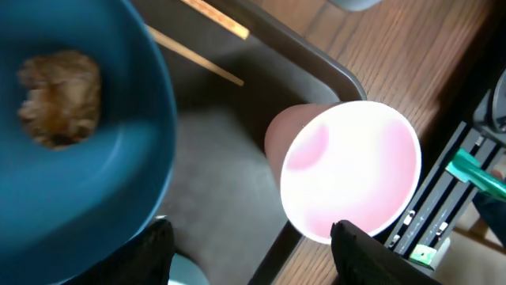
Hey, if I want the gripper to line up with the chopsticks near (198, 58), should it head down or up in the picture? up
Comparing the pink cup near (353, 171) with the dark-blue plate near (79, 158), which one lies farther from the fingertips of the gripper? the dark-blue plate
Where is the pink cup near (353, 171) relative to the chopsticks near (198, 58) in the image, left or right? right
